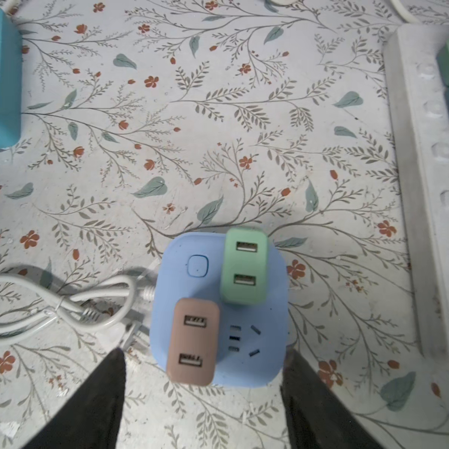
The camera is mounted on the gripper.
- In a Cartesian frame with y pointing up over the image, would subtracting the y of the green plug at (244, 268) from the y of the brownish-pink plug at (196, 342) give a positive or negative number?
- Negative
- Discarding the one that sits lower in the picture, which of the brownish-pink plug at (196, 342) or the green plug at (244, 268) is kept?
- The green plug
